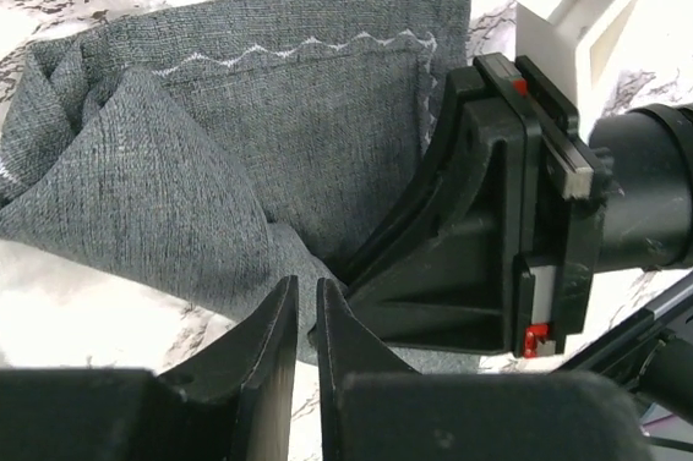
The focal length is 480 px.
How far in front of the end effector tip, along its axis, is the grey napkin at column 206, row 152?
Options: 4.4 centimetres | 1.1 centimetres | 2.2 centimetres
4.4 centimetres
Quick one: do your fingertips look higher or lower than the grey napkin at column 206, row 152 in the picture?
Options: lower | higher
lower
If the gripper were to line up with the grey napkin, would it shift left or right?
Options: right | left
left
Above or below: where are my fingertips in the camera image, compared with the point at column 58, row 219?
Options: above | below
below
